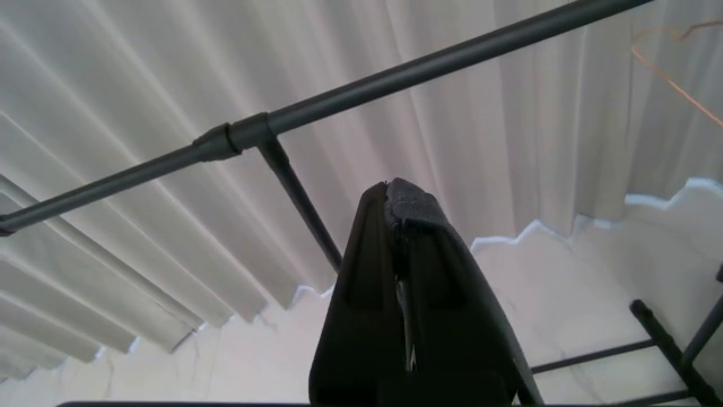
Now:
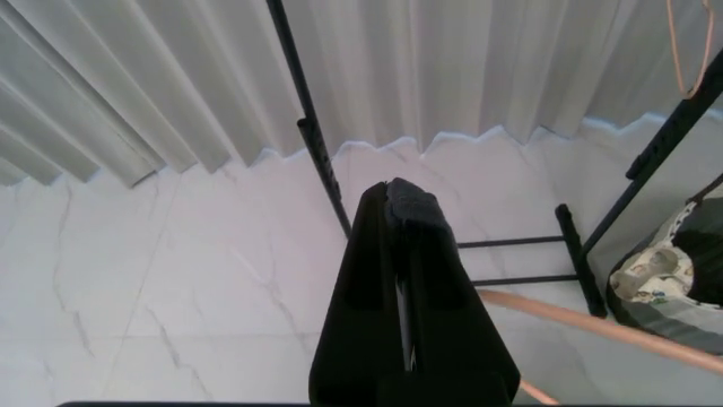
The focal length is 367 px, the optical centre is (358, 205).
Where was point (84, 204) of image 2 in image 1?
[124, 378]
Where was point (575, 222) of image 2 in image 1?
[660, 320]
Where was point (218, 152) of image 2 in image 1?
[254, 299]
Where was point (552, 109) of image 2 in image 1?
[589, 196]
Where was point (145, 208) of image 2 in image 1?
[186, 374]
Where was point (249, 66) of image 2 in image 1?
[275, 218]
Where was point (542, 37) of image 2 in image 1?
[561, 138]
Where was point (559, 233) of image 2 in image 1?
[646, 336]
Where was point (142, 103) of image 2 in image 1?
[176, 271]
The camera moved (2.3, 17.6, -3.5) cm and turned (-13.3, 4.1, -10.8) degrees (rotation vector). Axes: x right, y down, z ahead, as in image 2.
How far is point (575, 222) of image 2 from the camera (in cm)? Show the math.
In image 1: (660, 320)
Lens distortion: small
Corrected for the turn = (660, 320) rotated by (13.3, -4.1, 10.8) degrees = (587, 274)
Shift in y = 274 - 222 = 52 px
Pixels from centre = 274 - 205 = 69 px
Depth = (focal length × move down - pixels from centre × move ahead) / shift = (367 × 17.6 - 69 × (-3.5)) / 52 = (6459.2 - (-241.5)) / 52 = 6700.7 / 52 = 128.9 cm
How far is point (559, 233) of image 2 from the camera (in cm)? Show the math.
In image 1: (646, 336)
Lens distortion: small
Corrected for the turn = (646, 336) rotated by (13.3, -4.1, 10.8) degrees = (571, 285)
Shift in y = 285 - 233 = 52 px
Pixels from centre = 285 - 205 = 80 px
Depth = (focal length × move down - pixels from centre × move ahead) / shift = (367 × 17.6 - 80 × (-3.5)) / 52 = (6459.2 - (-280)) / 52 = 6739.2 / 52 = 129.6 cm
